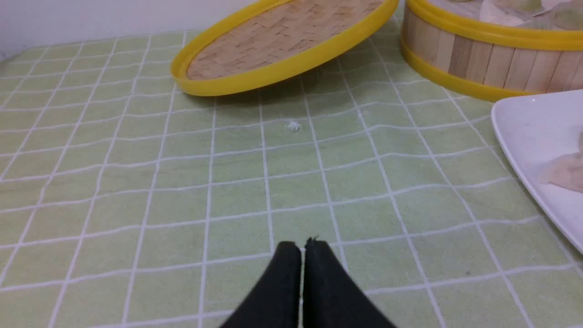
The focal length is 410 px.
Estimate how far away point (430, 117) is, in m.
0.386
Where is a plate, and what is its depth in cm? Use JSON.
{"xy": [523, 132], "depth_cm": 34.5}
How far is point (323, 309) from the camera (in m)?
0.081
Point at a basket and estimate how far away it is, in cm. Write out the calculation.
Pixel: (483, 64)
Edge pixels: (483, 99), (498, 25)
Size in pixels = √((498 − 483)² + (99 − 25)²) = 76 px
Actual size ≈ 6.9 cm
Distance = focal length × actual size ÷ size in pixels = 410 × 6.9 ÷ 76 = 37.2 cm
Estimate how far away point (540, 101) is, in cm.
35.8
